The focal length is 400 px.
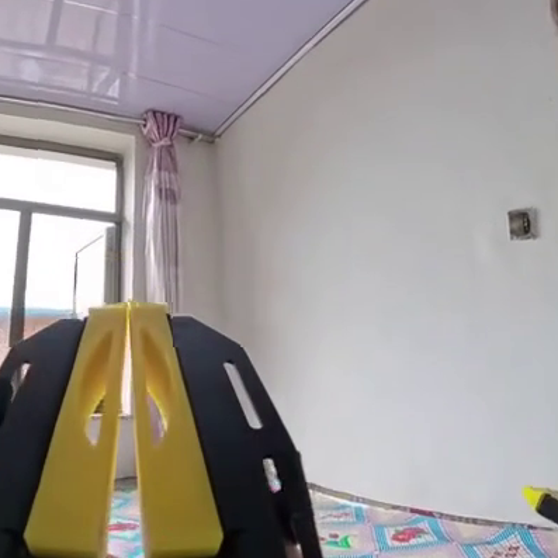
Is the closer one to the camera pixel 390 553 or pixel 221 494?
pixel 221 494

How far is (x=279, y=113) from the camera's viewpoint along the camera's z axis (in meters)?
2.600

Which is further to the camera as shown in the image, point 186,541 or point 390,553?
point 390,553

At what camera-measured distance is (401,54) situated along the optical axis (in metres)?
1.886

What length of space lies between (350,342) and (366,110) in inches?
47.17

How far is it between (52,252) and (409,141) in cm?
226.2

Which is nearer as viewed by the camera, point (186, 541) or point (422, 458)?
point (186, 541)

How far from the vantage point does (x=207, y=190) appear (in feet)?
10.050

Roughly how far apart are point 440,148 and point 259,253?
4.362 ft

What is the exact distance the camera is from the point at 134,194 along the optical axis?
265.9 cm

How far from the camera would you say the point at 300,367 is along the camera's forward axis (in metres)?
2.257

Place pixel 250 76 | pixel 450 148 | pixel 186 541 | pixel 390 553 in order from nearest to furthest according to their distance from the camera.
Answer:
pixel 186 541 → pixel 390 553 → pixel 450 148 → pixel 250 76

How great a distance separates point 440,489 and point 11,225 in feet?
9.347

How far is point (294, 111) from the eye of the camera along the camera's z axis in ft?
8.136

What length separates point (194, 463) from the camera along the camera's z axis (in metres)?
0.072

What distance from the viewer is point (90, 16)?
1.746 metres

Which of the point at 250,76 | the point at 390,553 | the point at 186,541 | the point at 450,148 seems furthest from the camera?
the point at 250,76

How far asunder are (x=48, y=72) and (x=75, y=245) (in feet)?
3.955

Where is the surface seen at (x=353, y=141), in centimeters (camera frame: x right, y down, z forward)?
(43.0, -72.9, 213.1)

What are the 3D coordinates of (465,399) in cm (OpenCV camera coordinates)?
(79.8, 46.2, 156.5)

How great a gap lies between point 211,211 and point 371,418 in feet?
6.312

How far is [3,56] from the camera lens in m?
1.767

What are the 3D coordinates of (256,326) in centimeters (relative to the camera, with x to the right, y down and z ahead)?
(-14.0, 30.6, 258.0)
